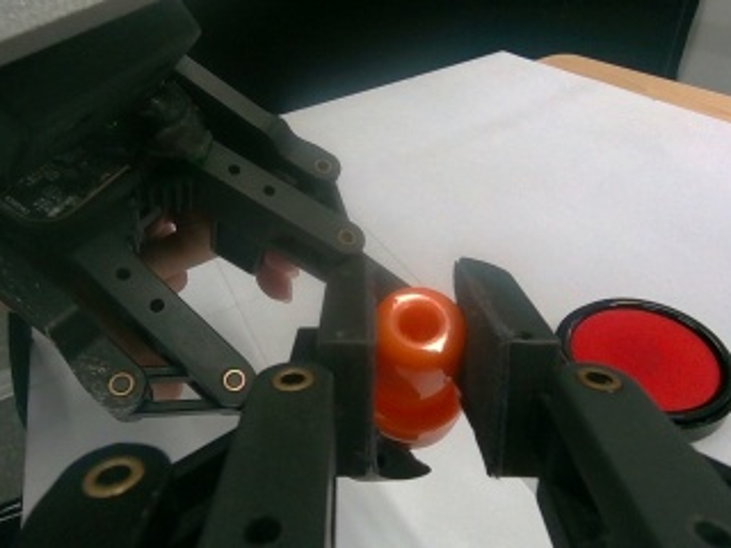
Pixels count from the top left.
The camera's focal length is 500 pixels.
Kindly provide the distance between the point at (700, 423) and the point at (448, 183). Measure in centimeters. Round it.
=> 22 cm
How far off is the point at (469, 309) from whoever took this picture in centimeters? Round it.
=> 8 cm
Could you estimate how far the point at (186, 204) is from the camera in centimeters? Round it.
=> 13 cm
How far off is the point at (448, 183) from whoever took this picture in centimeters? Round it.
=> 35 cm
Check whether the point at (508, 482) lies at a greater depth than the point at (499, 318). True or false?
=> true
